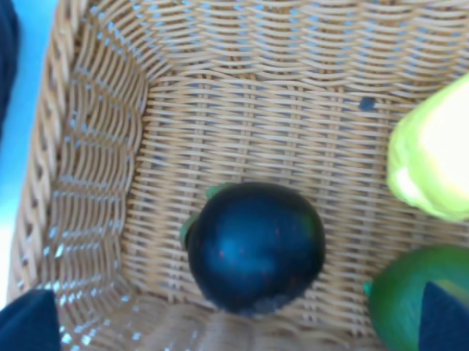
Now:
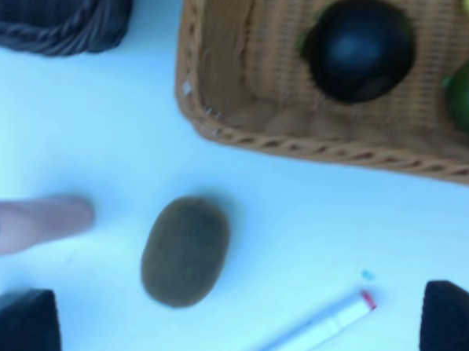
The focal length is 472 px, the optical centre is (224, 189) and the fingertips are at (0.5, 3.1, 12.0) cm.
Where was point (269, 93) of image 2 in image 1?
[155, 286]
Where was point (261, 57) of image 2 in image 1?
[145, 239]
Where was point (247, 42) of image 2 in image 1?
[129, 220]
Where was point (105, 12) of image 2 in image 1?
out of view
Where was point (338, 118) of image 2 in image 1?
[238, 325]
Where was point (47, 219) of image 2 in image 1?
out of view
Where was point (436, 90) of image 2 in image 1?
[359, 285]
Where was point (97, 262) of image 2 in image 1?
out of view
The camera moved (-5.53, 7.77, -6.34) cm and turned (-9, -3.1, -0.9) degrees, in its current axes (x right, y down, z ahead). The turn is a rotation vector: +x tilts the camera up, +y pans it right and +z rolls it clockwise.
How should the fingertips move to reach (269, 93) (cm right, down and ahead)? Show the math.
Match in image 1: (155, 286)
Lens distortion: small
With the camera's turn undone = (155, 286) rotated by (9, 3.1, 0.9) degrees = (181, 209)
Disparity in y = 209 − 93 = 116 px
Pixels from centre = 209 − 189 = 20 px
Depth = (focal length × move down − pixels from centre × move ahead) / disparity = (472 × 7.77 − 20 × (-6.34)) / 116 = (3667.44 − (-126.8)) / 116 = 3794.24 / 116 = 32.7 cm
Right of the camera = (x − centre x) × depth / focal length = (269 − 224) × 32.7 / 472 = 3.1 cm
Down from the camera = (y − centre y) × depth / focal length = (93 − 189) × 32.7 / 472 = -6.7 cm
From the fingertips = (right, down, depth) − fingertips = (3.1, -6.7, 32.7) − (0.5, 3.1, 12.0) = (2.6, -9.8, 20.7) cm
Would the fingertips close on that exact spot? no
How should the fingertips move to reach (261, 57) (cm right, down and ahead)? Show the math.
Match in image 1: (145, 239)
Lens distortion: small
With the camera's turn undone = (145, 239) rotated by (9, 3.1, 0.9) degrees = (171, 164)
Disparity in y = 164 − 57 = 107 px
Pixels from centre = 164 − 189 = -25 px
Depth = (focal length × move down − pixels from centre × move ahead) / disparity = (472 × 7.77 − (-25) × (-6.34)) / 107 = (3667.44 − 158.5) / 107 = 3508.94 / 107 = 32.8 cm
Right of the camera = (x − centre x) × depth / focal length = (261 − 224) × 32.8 / 472 = 2.6 cm
Down from the camera = (y − centre y) × depth / focal length = (57 − 189) × 32.8 / 472 = -9.2 cm
From the fingertips = (right, down, depth) − fingertips = (2.6, -9.2, 32.8) − (0.5, 3.1, 12.0) = (2.1, -12.3, 20.8) cm
Would the fingertips close on that exact spot? no
